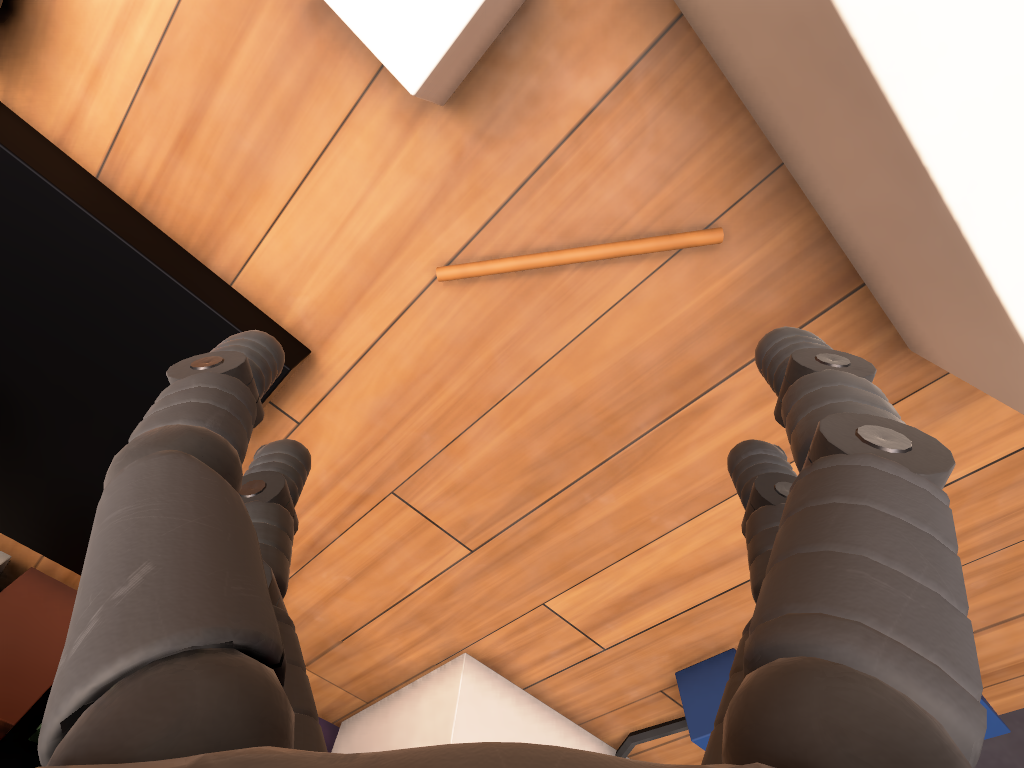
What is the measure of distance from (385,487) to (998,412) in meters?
0.579

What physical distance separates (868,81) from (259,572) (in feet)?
0.873

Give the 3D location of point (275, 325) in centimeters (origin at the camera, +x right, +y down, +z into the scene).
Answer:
(-21.0, -5.2, 39.9)

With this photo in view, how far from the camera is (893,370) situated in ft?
1.263

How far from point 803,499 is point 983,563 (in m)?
0.644

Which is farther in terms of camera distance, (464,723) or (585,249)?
(464,723)

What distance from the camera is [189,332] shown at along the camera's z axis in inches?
14.54

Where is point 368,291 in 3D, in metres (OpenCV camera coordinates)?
(-0.122, -0.079, 0.384)

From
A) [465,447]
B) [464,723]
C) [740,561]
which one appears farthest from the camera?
[464,723]

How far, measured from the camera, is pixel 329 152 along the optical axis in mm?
335

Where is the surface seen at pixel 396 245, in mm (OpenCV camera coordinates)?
(-93, -112, 364)

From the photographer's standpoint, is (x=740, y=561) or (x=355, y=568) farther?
(x=355, y=568)

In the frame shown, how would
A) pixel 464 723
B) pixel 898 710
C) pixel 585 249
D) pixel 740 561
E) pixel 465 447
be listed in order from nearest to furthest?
pixel 898 710
pixel 585 249
pixel 465 447
pixel 740 561
pixel 464 723

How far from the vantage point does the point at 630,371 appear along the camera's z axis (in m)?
0.402

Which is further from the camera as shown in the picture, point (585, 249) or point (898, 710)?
point (585, 249)

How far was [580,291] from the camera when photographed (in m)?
0.371

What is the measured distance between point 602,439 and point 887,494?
38.3cm

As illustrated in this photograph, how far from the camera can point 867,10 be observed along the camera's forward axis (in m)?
0.171

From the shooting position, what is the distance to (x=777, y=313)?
1.210ft

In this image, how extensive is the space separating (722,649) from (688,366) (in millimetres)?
415

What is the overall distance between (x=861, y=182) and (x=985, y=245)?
0.221 feet

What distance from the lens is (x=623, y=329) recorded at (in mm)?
384

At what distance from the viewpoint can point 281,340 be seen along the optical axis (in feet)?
1.289
